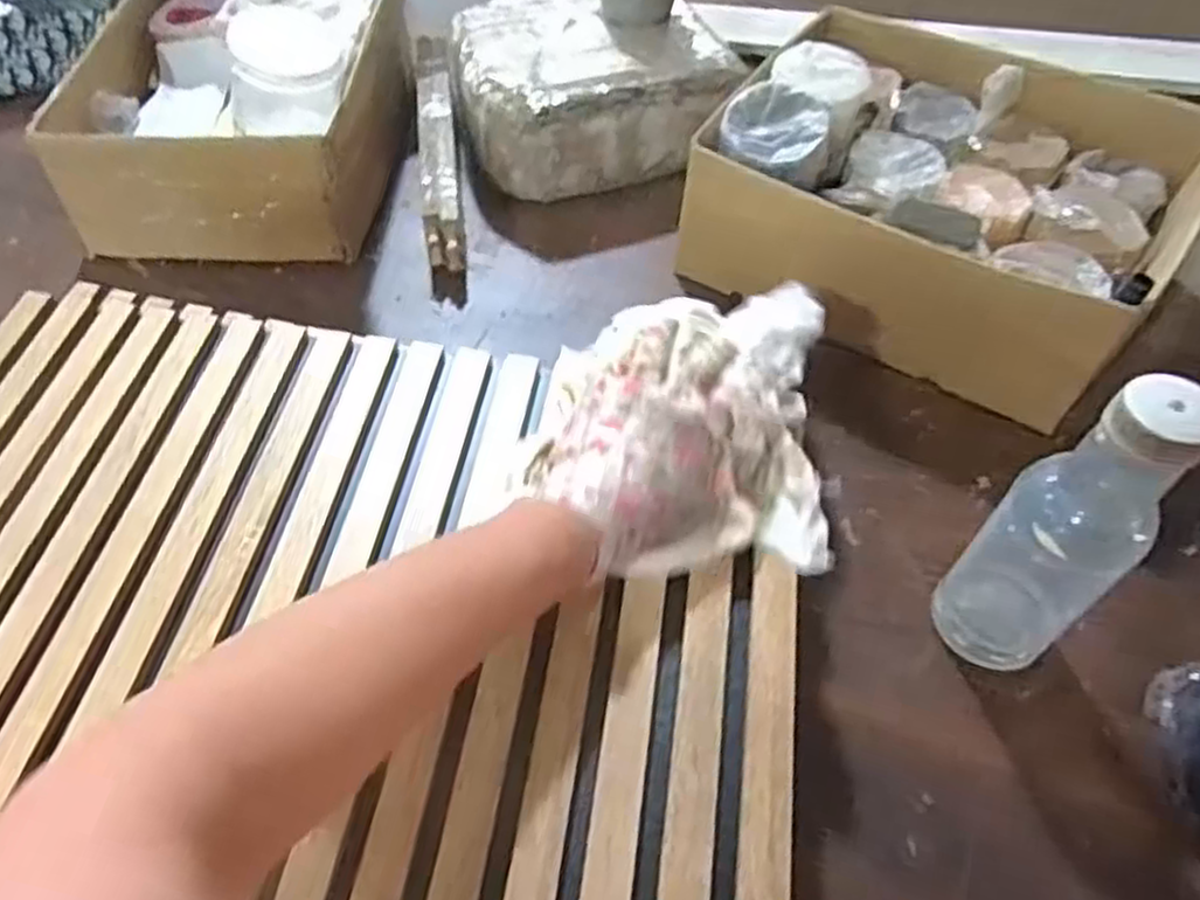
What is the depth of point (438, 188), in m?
0.780
